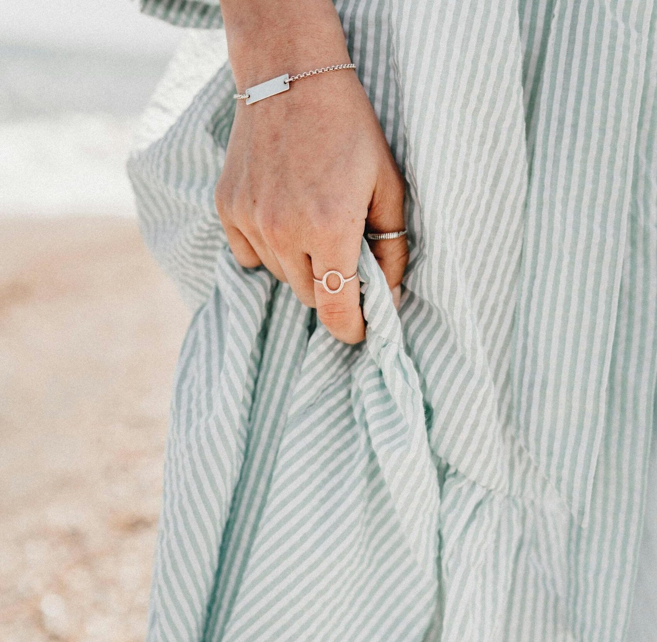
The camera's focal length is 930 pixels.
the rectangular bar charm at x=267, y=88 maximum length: 2.1cm
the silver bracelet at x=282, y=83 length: 5.5cm
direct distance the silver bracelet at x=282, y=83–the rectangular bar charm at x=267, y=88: 0.8cm
